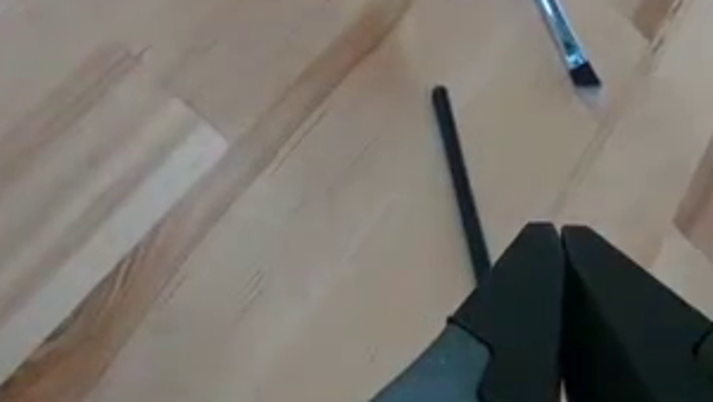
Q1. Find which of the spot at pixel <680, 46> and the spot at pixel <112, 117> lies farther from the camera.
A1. the spot at pixel <680, 46>

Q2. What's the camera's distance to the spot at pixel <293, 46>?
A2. 23 cm

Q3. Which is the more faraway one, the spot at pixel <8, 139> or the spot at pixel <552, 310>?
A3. the spot at pixel <8, 139>

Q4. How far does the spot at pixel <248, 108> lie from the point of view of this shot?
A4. 22 cm

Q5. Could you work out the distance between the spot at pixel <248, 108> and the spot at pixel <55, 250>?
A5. 6 cm

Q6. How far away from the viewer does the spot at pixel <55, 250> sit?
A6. 19 cm

